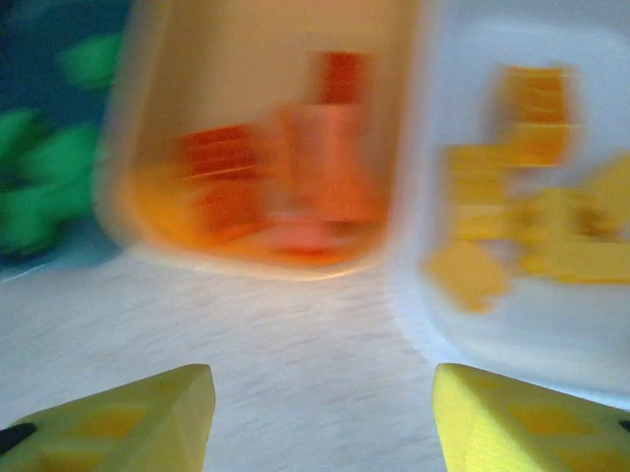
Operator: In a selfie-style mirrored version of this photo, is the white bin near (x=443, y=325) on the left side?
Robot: yes
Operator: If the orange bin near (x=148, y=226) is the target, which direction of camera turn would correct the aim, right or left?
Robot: left
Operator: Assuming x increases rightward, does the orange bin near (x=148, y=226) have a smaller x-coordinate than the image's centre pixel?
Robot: yes
